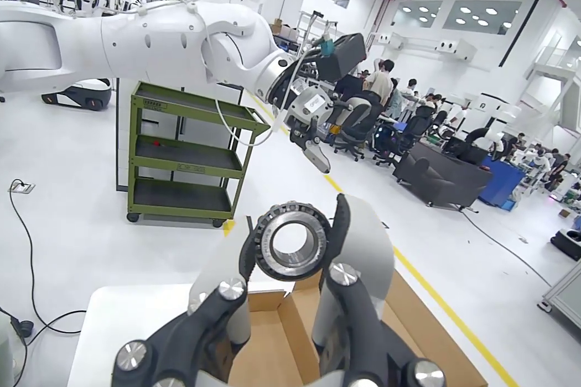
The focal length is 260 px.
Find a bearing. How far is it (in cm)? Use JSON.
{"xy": [291, 267], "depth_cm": 12.0}
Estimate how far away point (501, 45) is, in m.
4.31
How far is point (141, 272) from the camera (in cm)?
131.0
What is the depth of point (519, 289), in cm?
210.0
